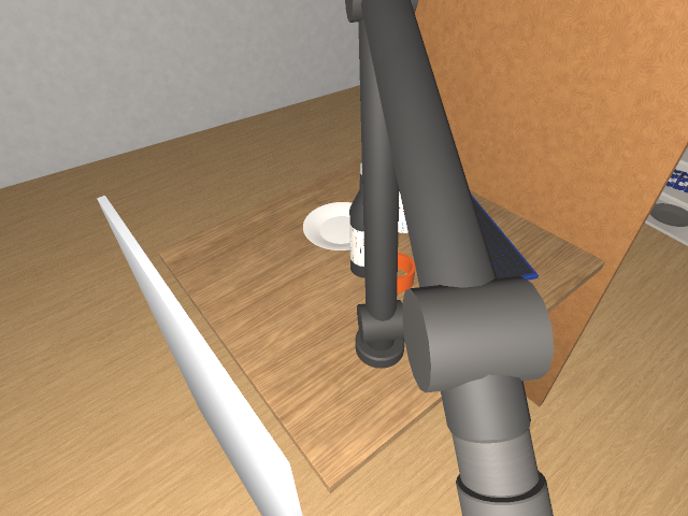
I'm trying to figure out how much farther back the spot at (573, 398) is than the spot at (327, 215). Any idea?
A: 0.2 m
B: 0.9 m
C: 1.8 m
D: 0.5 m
D

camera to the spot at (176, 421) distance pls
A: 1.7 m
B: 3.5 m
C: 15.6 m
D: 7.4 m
A

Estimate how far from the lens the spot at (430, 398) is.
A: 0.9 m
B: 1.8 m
A

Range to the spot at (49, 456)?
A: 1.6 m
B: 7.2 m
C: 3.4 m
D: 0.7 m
A

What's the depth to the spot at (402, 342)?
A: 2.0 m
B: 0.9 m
B

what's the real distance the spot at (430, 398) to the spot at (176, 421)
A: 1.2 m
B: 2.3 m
A

